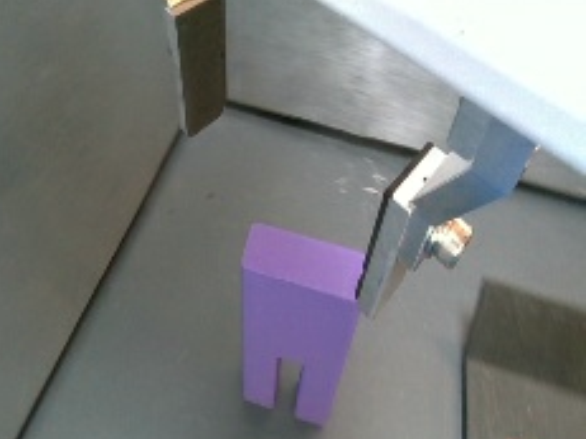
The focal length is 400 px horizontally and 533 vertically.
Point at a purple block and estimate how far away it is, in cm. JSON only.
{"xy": [300, 305], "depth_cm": 17.4}
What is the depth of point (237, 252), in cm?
30.2
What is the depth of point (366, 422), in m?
0.242
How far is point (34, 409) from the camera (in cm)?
24.1
